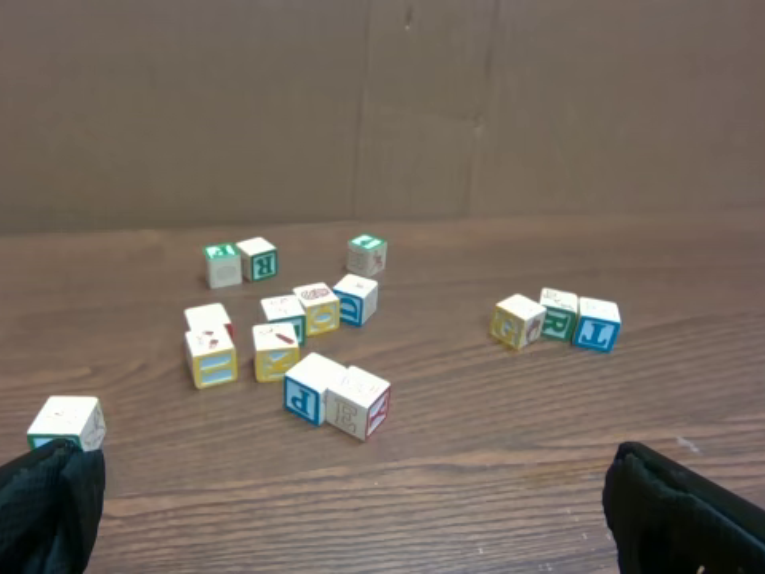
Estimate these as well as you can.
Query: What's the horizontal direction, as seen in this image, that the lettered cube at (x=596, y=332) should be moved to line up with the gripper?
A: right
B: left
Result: B: left
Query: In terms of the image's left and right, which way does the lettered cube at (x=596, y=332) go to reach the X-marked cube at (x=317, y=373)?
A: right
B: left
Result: B: left
